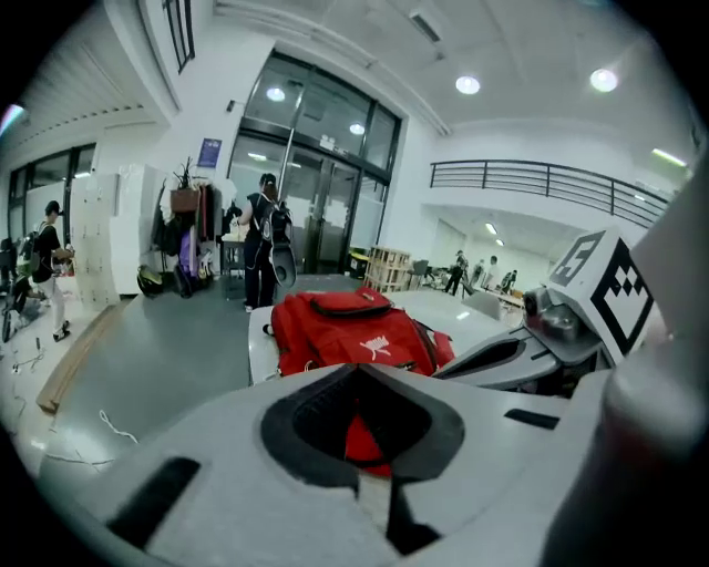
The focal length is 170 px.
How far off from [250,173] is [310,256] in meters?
1.873

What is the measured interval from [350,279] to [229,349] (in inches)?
106.44

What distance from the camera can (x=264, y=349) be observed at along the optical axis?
1.114 feet

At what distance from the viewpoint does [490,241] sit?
4.643 metres

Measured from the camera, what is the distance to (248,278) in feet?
5.321

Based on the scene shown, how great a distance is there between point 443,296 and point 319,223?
9.273 feet

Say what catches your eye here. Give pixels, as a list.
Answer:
- person [263,238]

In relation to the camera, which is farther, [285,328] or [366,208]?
[366,208]

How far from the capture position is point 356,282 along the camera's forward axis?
11.445 ft

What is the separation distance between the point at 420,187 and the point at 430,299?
4426 mm

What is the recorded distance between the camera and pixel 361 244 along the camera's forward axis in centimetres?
401.9

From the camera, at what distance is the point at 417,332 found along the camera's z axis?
0.360 m

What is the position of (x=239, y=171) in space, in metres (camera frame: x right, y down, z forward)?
(-1.825, -1.800, 2.063)

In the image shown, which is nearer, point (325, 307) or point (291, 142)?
point (325, 307)

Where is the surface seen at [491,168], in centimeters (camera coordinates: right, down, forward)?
(329.4, -278.2, 289.6)

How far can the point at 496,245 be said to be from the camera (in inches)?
176.38

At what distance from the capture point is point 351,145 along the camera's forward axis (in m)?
2.946

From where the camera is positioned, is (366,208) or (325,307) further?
(366,208)
